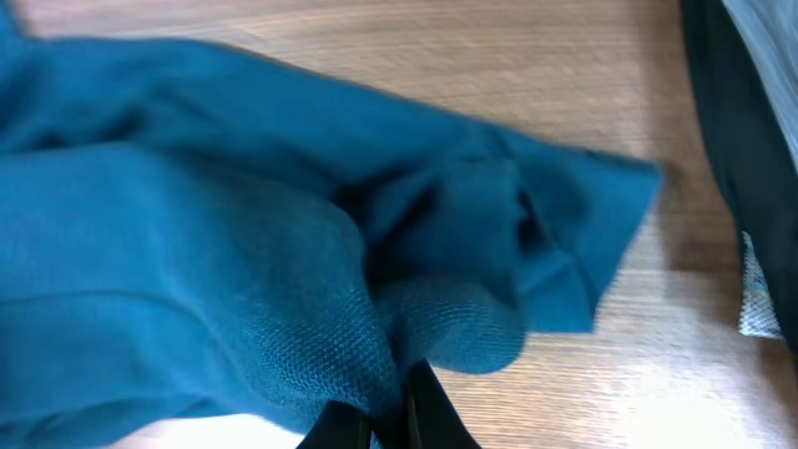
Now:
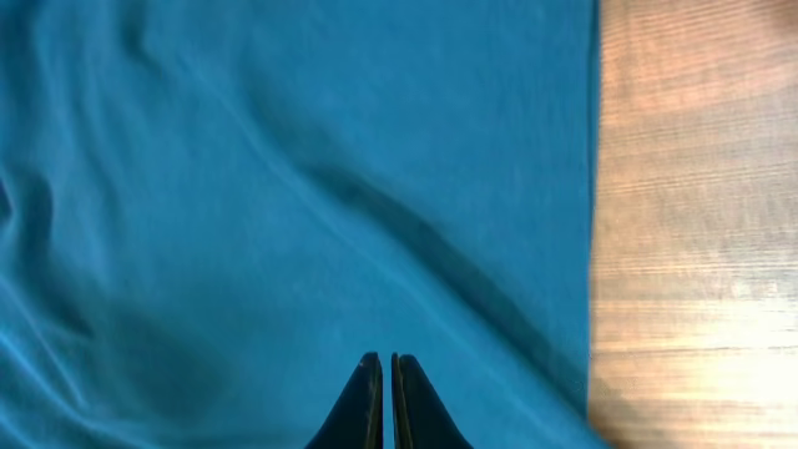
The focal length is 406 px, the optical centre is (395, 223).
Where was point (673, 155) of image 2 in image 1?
out of view
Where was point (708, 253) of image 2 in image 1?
out of view
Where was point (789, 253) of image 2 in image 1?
out of view
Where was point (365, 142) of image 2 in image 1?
out of view
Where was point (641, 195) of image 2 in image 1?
out of view
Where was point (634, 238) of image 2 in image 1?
out of view
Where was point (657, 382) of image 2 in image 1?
out of view
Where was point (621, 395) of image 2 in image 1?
out of view
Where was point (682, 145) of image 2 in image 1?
out of view
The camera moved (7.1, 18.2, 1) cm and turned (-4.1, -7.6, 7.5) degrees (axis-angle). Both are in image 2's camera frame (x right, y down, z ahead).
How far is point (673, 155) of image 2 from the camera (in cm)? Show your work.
Match in image 1: out of view, so can't triangulate
Depth: about 19.4 cm
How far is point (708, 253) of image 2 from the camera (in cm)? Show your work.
Match in image 1: out of view, so can't triangulate
Depth: about 20.0 cm
